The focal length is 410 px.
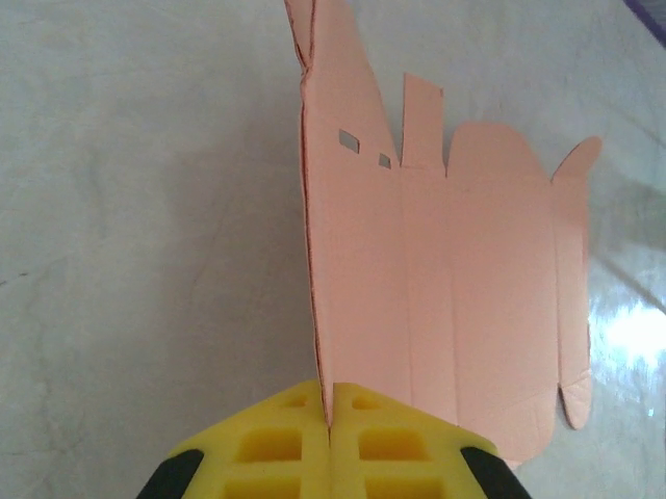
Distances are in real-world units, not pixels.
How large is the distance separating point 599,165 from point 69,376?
439mm

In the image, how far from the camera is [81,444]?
0.157 meters

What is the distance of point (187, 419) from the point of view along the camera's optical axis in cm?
17.5

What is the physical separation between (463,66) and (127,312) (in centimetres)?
29.8

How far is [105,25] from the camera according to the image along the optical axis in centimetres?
19.9

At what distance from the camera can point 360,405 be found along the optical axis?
0.262 feet

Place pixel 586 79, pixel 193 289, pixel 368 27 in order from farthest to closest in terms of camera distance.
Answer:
pixel 586 79 > pixel 368 27 > pixel 193 289

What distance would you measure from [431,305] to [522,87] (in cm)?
24.3

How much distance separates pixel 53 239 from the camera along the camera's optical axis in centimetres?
16.9

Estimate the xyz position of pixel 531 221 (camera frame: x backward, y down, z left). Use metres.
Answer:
(-0.282, -0.020, -0.142)

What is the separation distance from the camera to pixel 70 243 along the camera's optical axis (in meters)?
0.171

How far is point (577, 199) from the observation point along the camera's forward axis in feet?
1.052

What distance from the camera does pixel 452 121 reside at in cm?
29.8

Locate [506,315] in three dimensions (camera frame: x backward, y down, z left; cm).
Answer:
(-25.7, 4.1, -11.3)

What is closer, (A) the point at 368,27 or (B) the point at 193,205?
(B) the point at 193,205

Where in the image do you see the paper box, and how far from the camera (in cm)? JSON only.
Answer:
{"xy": [458, 270], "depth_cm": 23.8}

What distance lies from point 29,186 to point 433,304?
19.8cm

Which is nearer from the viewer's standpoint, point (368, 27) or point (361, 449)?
point (361, 449)
